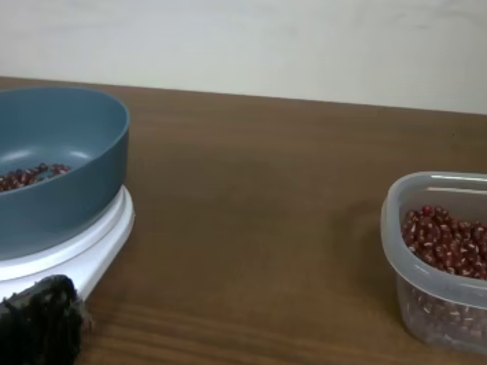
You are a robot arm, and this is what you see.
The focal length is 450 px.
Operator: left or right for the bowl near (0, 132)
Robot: left
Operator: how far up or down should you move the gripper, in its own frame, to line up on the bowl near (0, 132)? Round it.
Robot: 8 centimeters down
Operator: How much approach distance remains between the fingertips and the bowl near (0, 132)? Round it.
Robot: 27 centimeters
